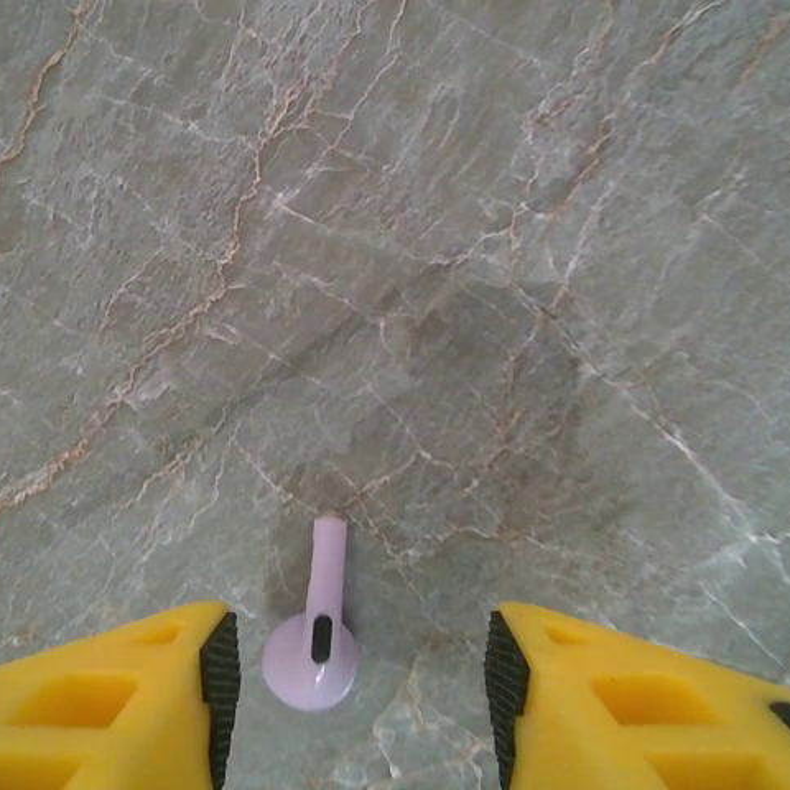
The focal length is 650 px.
How far do the fingertips need to slide left or right to match up with the tiny pale purple stemmed earbud? Tell me briefly.
Around 0.8 cm to the left.

What is the projected distance from the fingertips to the tiny pale purple stemmed earbud along the approach direction? Tell me briefly.
Roughly 0.8 cm ahead of the tips.

in gripper-cam coordinates, is the tiny pale purple stemmed earbud an up move or a down move? Tell me briefly.
Down, toward the tiny pale purple stemmed earbud.

